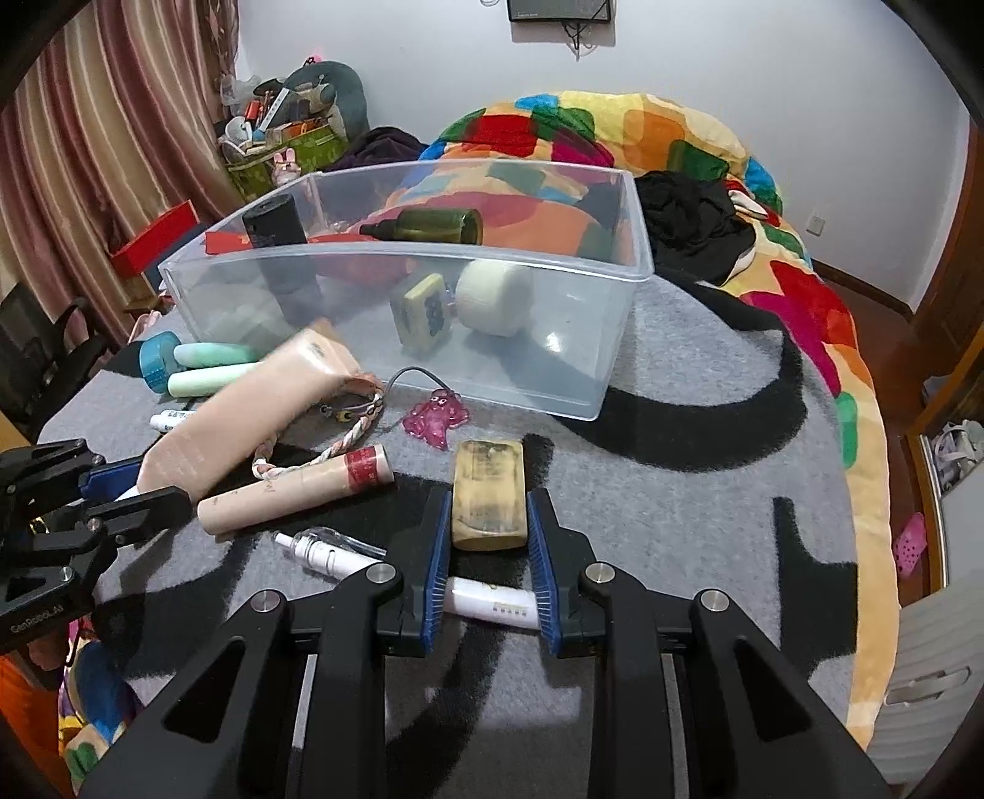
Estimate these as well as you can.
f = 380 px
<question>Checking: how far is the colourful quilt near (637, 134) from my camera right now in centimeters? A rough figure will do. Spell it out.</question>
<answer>fifty-nine centimetres</answer>
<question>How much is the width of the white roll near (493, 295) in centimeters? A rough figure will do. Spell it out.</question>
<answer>three centimetres</answer>
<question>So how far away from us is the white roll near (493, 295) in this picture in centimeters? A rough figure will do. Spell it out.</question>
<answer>twelve centimetres</answer>
